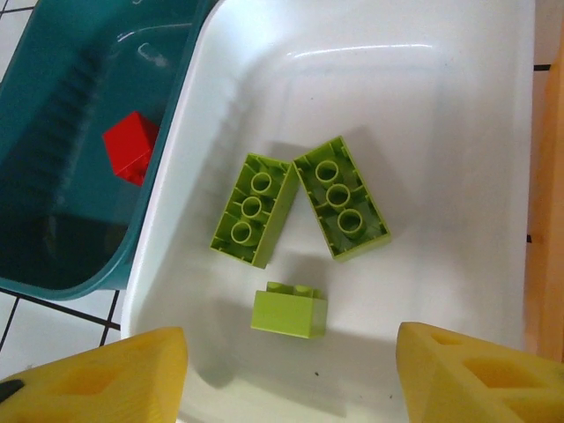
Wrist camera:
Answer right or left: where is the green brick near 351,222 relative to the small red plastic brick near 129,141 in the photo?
right
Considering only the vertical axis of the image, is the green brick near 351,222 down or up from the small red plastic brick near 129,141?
down
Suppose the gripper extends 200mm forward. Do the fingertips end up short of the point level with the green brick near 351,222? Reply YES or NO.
NO
